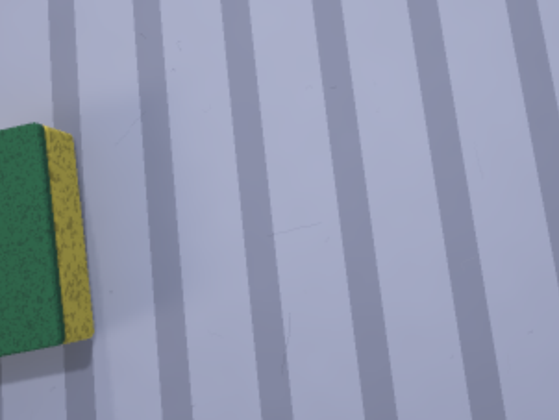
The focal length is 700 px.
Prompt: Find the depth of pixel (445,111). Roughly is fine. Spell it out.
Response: three hundred forty-six millimetres

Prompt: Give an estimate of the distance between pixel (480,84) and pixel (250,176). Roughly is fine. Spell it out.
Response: one hundred twenty-seven millimetres

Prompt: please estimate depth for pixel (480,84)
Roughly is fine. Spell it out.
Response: three hundred forty-three millimetres

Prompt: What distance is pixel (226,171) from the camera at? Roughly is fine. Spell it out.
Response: three hundred seventy-one millimetres

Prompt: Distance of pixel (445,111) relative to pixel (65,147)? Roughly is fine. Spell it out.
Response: one hundred ninety-nine millimetres

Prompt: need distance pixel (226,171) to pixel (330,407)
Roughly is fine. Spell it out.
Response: one hundred twenty-eight millimetres

